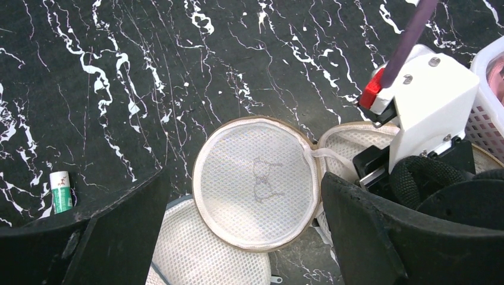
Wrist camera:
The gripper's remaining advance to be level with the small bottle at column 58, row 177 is 91 mm.
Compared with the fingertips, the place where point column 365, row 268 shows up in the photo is lower.
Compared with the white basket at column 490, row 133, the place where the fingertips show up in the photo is lower.
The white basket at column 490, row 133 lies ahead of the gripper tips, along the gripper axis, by 108 mm.
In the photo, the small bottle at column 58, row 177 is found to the left of the gripper.
